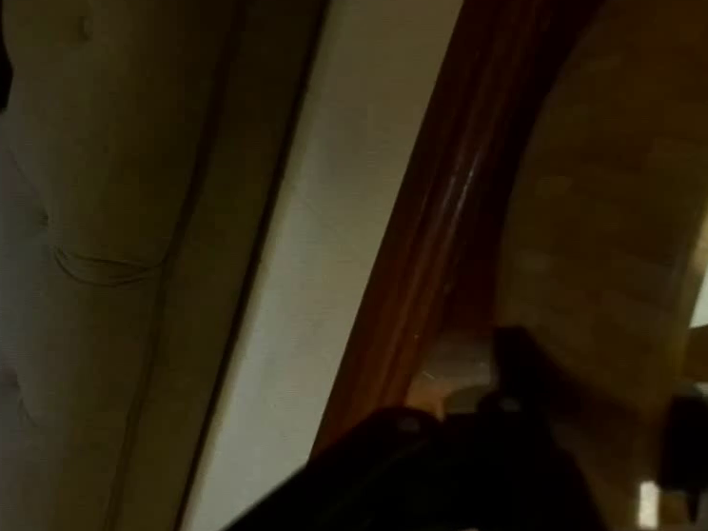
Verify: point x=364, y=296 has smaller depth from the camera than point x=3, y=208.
yes

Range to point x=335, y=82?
Point x=335, y=82 sits 0.576 meters from the camera.

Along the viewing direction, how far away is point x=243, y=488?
The scene depth at point x=243, y=488 is 0.637 meters.

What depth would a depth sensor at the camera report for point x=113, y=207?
The z-distance from the camera to point x=113, y=207 is 0.578 meters.

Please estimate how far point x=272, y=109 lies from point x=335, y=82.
Measured point to point, point x=272, y=109 and point x=335, y=82 are 0.061 meters apart.

